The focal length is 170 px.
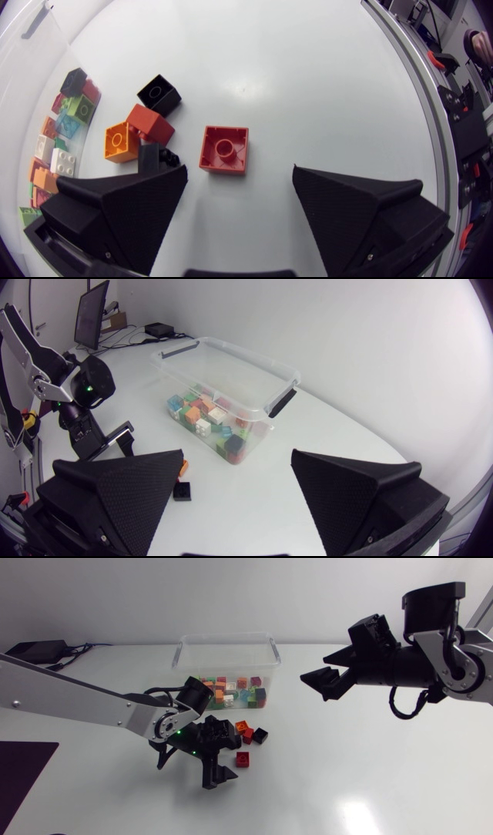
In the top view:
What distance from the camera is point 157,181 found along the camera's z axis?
2.81 inches

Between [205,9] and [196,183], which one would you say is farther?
[205,9]

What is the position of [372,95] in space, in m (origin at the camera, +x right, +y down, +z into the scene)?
(0.150, -0.033, 0.153)

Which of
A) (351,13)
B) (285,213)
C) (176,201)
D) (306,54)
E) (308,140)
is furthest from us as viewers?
(351,13)

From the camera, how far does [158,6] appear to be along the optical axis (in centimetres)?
28.8

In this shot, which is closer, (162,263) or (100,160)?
(162,263)

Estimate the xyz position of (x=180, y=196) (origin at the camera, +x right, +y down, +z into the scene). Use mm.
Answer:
(-36, 43, 95)

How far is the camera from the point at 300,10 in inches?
9.01

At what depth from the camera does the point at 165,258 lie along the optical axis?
105mm

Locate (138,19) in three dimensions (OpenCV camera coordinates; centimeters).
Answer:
(-21.1, -22.3, 27.3)

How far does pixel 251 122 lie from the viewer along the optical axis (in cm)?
15.1

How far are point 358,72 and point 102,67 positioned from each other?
1.248ft

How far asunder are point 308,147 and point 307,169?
4.9cm

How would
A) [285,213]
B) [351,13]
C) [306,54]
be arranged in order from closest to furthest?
1. [285,213]
2. [306,54]
3. [351,13]

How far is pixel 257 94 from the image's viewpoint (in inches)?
6.42

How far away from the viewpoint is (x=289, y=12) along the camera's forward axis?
0.740 ft

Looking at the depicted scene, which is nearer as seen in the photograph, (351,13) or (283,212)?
(283,212)

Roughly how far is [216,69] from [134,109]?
0.311 ft

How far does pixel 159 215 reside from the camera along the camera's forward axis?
0.068 m

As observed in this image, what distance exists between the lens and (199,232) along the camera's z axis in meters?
0.116

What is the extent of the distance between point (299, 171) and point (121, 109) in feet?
0.648

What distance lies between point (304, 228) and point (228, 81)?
0.152 meters

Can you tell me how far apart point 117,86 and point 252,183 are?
20.9 centimetres
